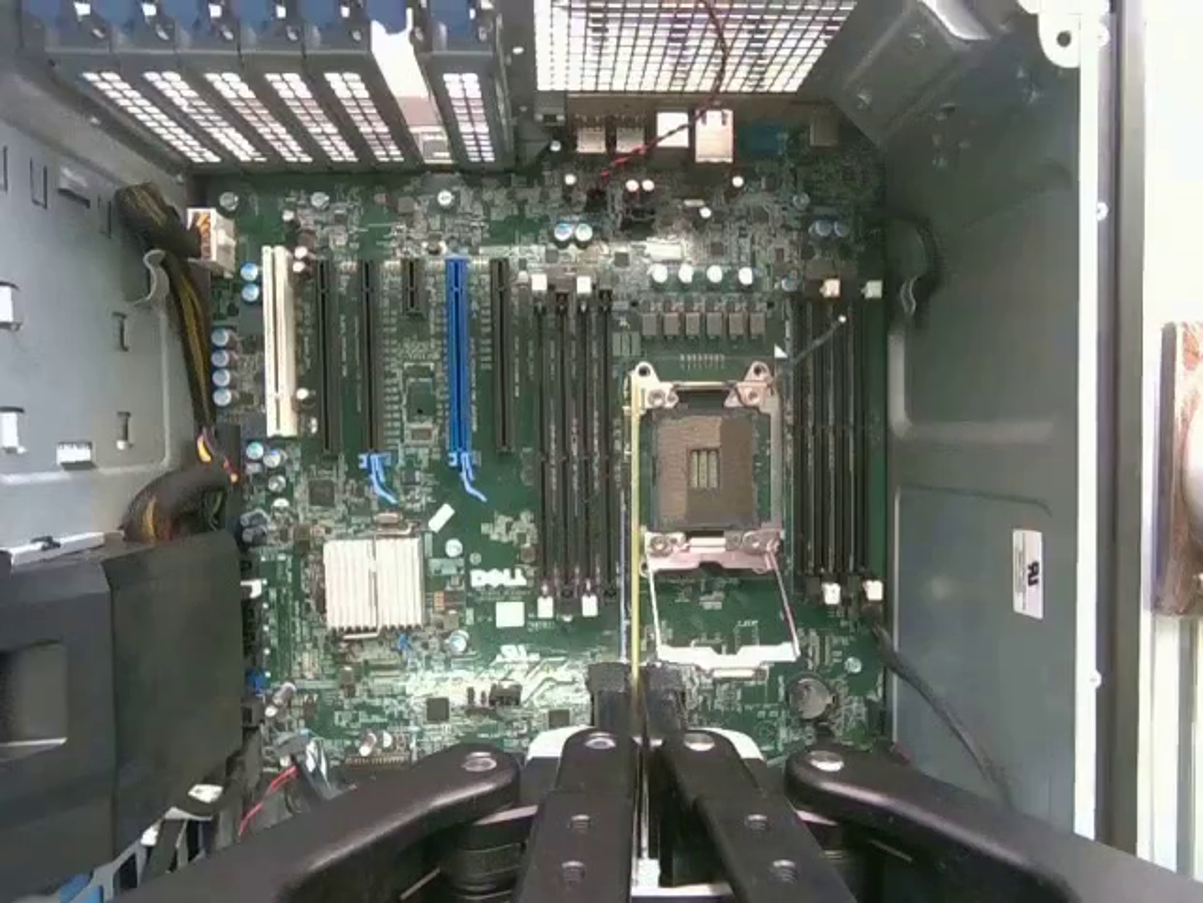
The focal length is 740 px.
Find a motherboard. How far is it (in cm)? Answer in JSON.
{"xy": [557, 409], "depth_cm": 35.2}
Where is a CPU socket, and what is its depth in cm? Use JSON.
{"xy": [717, 431], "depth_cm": 35.8}
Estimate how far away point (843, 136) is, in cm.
35.7
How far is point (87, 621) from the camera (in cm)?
22.7
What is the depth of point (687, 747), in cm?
10.8
